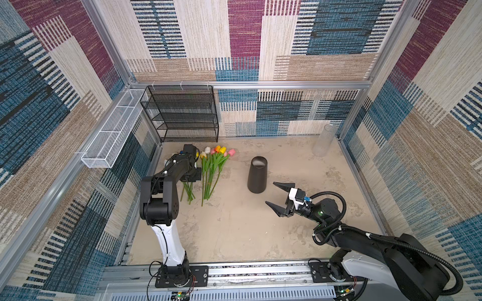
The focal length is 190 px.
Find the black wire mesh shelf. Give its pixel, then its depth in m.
(178, 116), 1.139 m
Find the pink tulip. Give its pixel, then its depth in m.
(231, 152), 1.128 m
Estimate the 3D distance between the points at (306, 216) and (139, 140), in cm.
92.9
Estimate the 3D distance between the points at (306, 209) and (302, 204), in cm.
6.9
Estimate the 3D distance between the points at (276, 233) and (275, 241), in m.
0.040
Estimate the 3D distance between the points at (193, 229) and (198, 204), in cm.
12.5
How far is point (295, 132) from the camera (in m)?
1.280
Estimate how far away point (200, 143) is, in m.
1.212
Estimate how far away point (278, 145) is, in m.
1.202
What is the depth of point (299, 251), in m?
0.808
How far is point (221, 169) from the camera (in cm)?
107.0
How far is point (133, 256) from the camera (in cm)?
79.6
